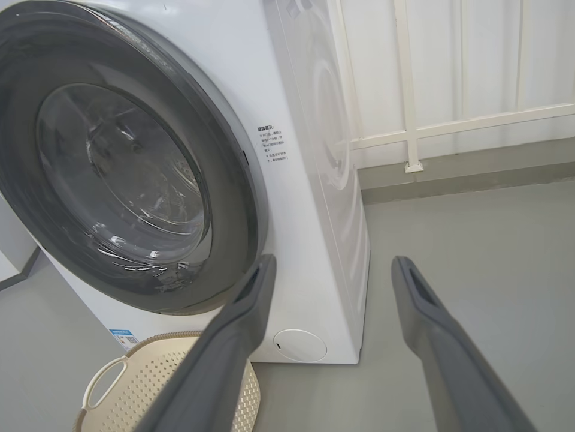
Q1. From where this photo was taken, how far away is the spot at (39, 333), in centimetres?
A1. 99.0 cm.

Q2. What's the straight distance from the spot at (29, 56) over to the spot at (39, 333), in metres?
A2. 0.945 m.

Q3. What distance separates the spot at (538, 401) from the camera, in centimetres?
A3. 40.4 cm.

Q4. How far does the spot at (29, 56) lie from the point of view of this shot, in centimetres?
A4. 39.0 cm.

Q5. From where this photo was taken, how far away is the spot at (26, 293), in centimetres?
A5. 126.5 cm.

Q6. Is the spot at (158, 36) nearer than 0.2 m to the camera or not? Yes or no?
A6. No.

